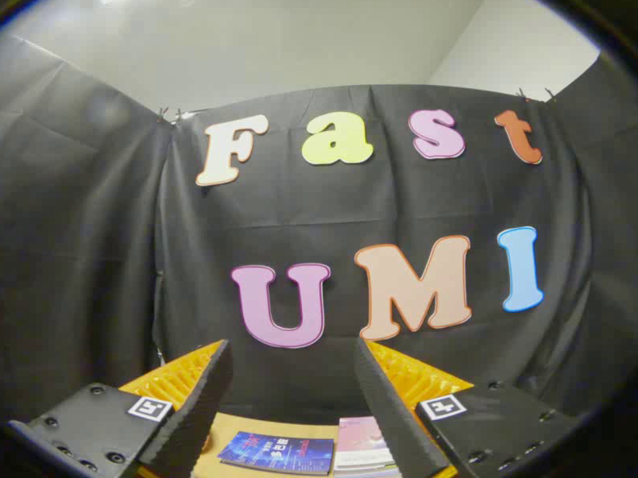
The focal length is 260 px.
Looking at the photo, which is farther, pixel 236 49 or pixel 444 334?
pixel 236 49

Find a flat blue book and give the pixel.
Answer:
(276, 452)

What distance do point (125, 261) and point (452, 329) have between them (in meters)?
1.043

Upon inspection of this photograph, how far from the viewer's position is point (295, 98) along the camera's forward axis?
0.834m

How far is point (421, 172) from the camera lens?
70.4 centimetres

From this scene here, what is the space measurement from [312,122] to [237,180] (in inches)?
13.20

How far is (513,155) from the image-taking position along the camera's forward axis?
0.666m

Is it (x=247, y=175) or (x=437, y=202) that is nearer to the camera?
(x=437, y=202)

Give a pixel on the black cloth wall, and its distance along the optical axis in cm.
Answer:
(106, 262), 61.9 cm

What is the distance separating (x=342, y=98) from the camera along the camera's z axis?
2.625 ft

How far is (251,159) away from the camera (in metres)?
0.807

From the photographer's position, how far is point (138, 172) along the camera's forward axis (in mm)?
779

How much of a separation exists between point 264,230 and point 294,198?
14.2cm

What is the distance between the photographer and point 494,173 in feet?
2.194

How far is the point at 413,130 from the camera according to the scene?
731 millimetres

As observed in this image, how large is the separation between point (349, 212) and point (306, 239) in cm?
15.1

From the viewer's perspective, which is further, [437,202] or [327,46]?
[327,46]

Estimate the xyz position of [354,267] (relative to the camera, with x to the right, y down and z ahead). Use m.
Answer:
(0.097, 0.090, 0.696)

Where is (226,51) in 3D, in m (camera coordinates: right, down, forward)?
(-0.604, -1.481, 1.235)
